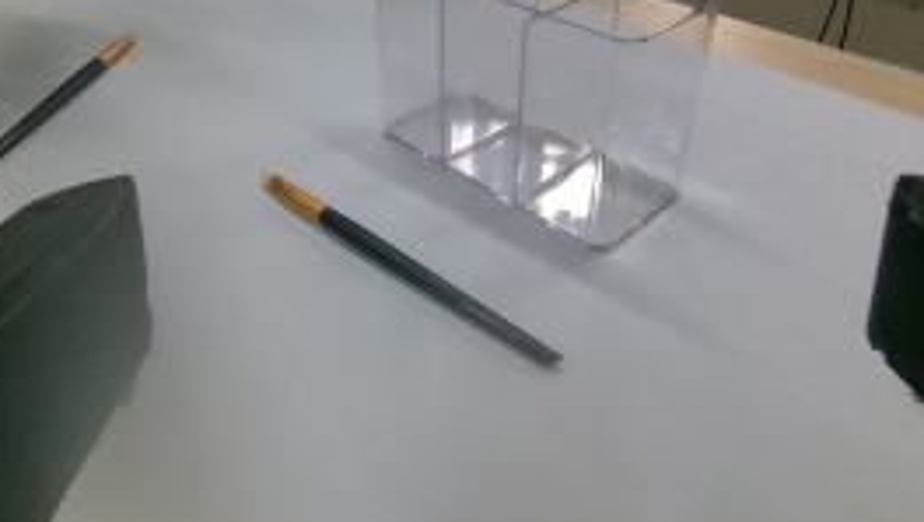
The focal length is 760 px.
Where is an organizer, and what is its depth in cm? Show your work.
Pixel: (537, 134)
Edges: (380, 32), (696, 108)
Size in the image = sqrt((696 - 380)^2 + (108 - 32)^2) = 325 px
Real size ≈ 13.1 cm
Depth = focal length * real size / size in the image = 760 * 13.1 / 325 = 30.6 cm
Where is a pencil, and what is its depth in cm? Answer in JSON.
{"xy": [292, 194], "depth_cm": 30.5}
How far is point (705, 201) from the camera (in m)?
0.310
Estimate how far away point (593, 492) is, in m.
0.200
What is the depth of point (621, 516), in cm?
19.4
